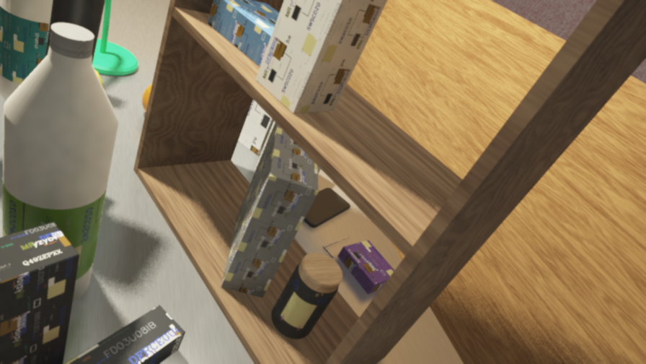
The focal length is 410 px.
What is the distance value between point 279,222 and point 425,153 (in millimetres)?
199

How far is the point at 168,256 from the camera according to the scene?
591 millimetres

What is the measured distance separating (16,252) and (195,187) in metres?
0.400

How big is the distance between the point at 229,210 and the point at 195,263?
0.437 ft

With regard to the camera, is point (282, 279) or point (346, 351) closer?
point (346, 351)

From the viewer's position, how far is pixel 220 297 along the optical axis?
1.826 feet

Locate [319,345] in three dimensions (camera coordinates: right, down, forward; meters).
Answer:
(-0.005, 0.223, 0.562)

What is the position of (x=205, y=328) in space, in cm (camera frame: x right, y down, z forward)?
(-15.0, 18.6, 52.6)

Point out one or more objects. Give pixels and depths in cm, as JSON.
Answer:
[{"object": "jar", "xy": [306, 295], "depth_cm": 50.3}, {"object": "phone", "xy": [325, 207], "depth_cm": 83.6}, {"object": "box", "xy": [270, 214], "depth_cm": 50.1}]

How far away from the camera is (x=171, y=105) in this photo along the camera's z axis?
65.0cm

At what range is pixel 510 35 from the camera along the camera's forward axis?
34.39 inches

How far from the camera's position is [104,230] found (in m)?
0.580

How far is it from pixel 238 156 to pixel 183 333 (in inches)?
18.01

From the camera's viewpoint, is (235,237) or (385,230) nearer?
(385,230)

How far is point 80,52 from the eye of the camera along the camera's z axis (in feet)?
1.095

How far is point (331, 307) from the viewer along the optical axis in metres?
0.626

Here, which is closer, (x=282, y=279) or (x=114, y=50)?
(x=282, y=279)

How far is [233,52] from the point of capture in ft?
1.669
